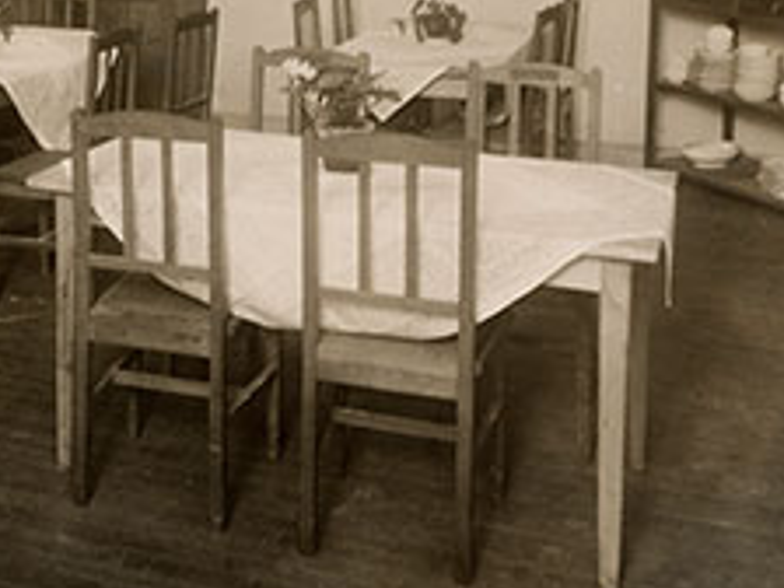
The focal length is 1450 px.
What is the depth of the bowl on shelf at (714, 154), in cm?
663.7
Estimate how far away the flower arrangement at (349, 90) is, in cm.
350.2
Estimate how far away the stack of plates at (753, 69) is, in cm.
635.5
